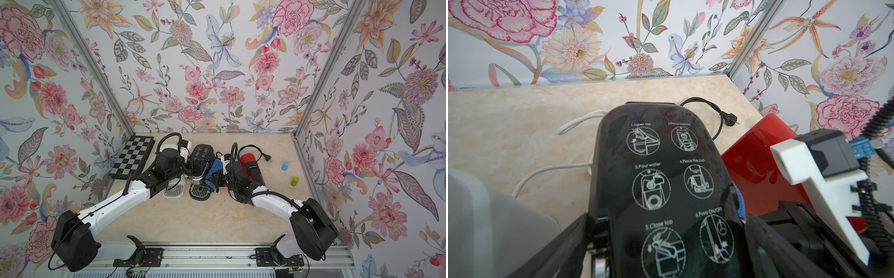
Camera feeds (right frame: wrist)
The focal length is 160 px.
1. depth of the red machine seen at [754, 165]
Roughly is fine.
11 inches
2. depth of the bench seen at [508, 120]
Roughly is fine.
13 inches
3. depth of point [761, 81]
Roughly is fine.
26 inches
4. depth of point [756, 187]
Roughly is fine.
11 inches
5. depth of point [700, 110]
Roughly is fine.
21 inches
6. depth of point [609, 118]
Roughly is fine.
5 inches
